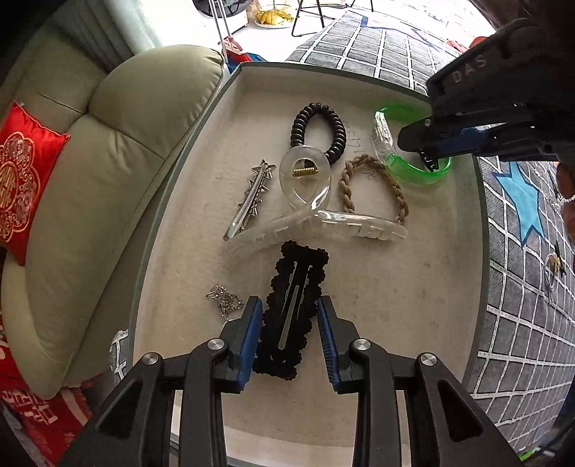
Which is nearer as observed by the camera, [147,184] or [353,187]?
[353,187]

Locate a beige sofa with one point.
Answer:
(90, 180)

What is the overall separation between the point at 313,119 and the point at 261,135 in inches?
1.74

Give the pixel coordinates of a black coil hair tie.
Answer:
[318, 131]

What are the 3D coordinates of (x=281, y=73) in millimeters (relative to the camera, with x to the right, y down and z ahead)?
(-8, -150, 151)

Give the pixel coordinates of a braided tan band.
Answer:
[374, 187]

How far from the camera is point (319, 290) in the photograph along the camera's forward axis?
0.127 m

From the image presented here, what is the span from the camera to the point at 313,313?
0.124 meters

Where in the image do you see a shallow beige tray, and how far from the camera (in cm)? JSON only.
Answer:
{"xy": [449, 287], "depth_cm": 13.1}

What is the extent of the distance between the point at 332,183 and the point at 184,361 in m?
0.135

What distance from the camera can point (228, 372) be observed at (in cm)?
6.5

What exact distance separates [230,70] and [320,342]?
1.290m

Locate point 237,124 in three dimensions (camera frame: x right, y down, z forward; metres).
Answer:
(-0.044, -0.102, 0.163)

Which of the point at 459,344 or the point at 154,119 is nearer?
the point at 459,344

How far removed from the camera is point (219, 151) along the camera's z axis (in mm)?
157

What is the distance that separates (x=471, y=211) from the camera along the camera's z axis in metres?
0.145

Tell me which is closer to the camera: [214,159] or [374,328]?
[374,328]

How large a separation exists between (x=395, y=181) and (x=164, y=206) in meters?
0.160

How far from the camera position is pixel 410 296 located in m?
0.131

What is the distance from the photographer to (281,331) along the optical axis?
0.121 m

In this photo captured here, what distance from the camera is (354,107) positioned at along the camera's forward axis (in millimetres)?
162

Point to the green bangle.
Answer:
(413, 169)

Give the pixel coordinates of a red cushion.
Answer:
[22,169]
